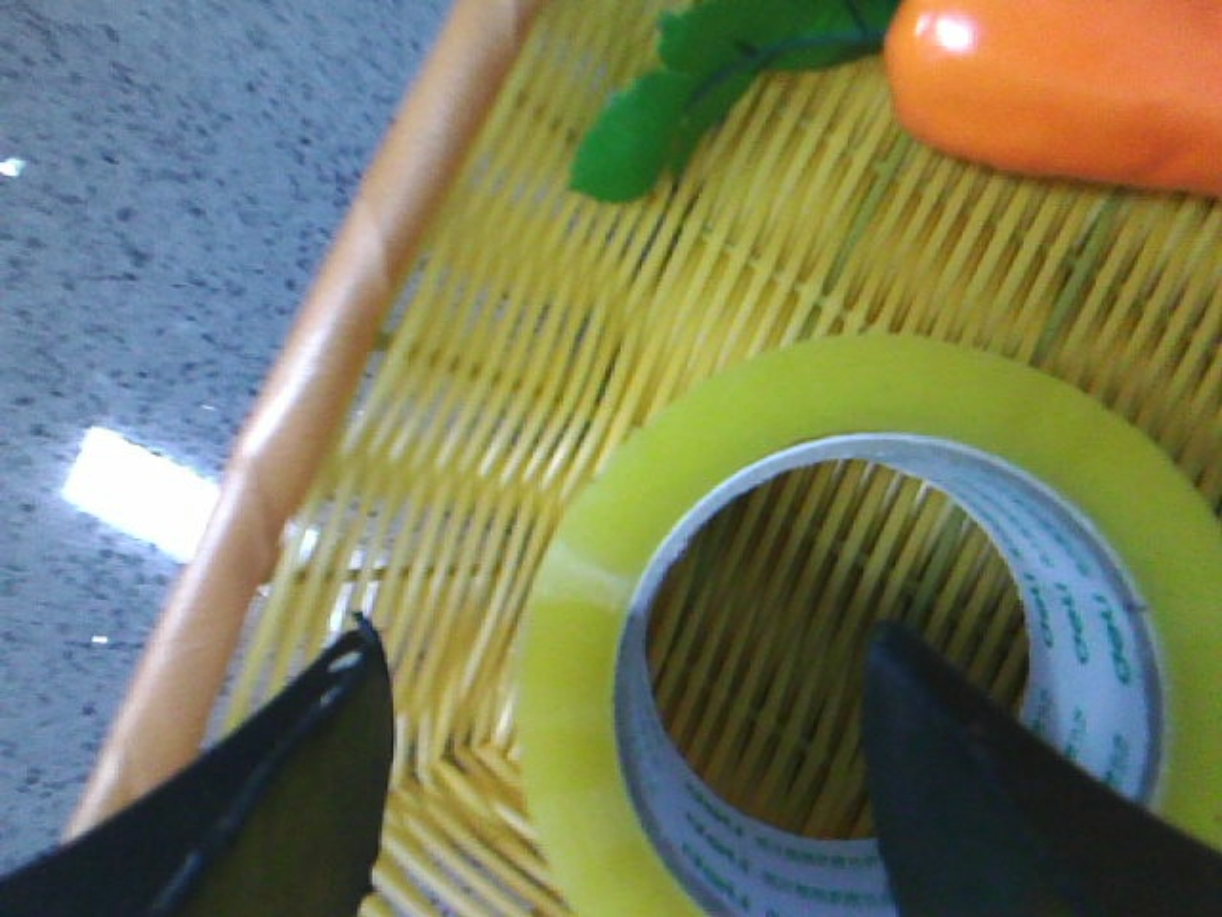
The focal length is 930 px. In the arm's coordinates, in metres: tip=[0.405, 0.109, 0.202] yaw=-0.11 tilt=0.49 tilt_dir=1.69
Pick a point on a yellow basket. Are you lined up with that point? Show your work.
Yellow basket: at (499, 323)
Spot straight below the gripper: (647, 661)
Gap right in the image: about -0.027 m
Gap up in the image: about 0.059 m
Image right, in the arm's axes = (cos(yaw), sin(yaw)) = (cos(-0.11), sin(-0.11)) = (0.994, -0.110)
Image up, in the arm's axes = (-sin(yaw), cos(yaw)) = (0.110, 0.994)
Move = gap right * image right + gap up * image up = -0.027 * (0.994, -0.110) + 0.059 * (0.110, 0.994) = (-0.020, 0.062) m
New position = tip + move = (0.405, 0.109) + (-0.020, 0.062) = (0.385, 0.171) m
Length of the move = sqrt((-0.020)^2 + 0.062^2) = 0.065 m
Lined up (within 0.02 m)? 0.065 >= 0.02, so no
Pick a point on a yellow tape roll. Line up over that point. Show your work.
Yellow tape roll: at (1110, 543)
Spot straight below the gripper: (647, 661)
Gap right in the image: about 0.071 m
Gap up in the image: about 0.016 m
Image right, in the arm's axes = (cos(yaw), sin(yaw)) = (cos(-0.11), sin(-0.11)) = (0.994, -0.110)
Image up, in the arm's axes = (-sin(yaw), cos(yaw)) = (0.110, 0.994)
Move = gap right * image right + gap up * image up = 0.071 * (0.994, -0.110) + 0.016 * (0.110, 0.994) = (0.072, 0.008) m
New position = tip + move = (0.405, 0.109) + (0.072, 0.008) = (0.477, 0.117) m
Length of the move = sqrt(0.072^2 + 0.008^2) = 0.072 m
Lined up already (within 0.02 m)? 0.072 >= 0.02, so no
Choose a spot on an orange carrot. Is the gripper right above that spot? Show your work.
Orange carrot: at (1100, 90)
Spot straight below the gripper: (647, 661)
Gap right in the image: about 0.082 m
Gap up in the image: about 0.095 m
Image right, in the arm's axes = (cos(yaw), sin(yaw)) = (cos(-0.11), sin(-0.11)) = (0.994, -0.110)
Image up, in the arm's axes = (-sin(yaw), cos(yaw)) = (0.110, 0.994)
Move = gap right * image right + gap up * image up = 0.082 * (0.994, -0.110) + 0.095 * (0.110, 0.994) = (0.092, 0.085) m
New position = tip + move = (0.405, 0.109) + (0.092, 0.085) = (0.497, 0.194) m
Length of the move = sqrt(0.092^2 + 0.085^2) = 0.125 m
Lined up (within 0.02 m)? 0.125 >= 0.02, so no
